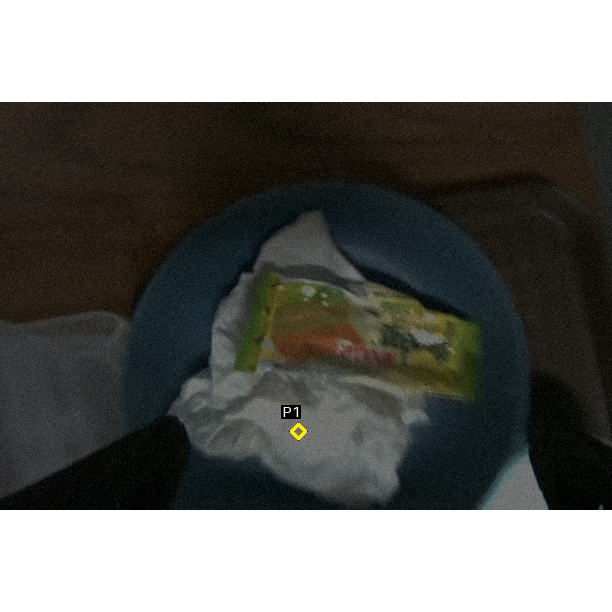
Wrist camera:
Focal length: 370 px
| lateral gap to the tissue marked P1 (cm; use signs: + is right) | -3.2 |
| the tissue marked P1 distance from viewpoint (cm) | 20.2 |
